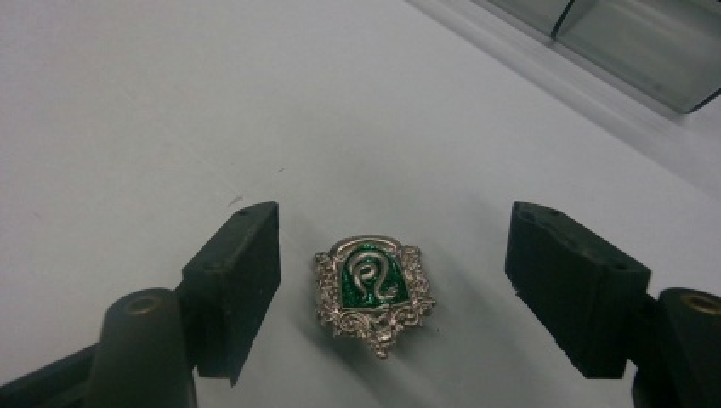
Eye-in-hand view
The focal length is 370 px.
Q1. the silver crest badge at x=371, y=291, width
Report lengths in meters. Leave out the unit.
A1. 0.034

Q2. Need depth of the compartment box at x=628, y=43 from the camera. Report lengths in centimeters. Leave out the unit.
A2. 16.2

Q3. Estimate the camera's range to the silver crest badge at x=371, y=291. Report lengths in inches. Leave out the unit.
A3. 4.2

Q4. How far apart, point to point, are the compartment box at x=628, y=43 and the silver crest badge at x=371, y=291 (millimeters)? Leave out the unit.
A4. 160

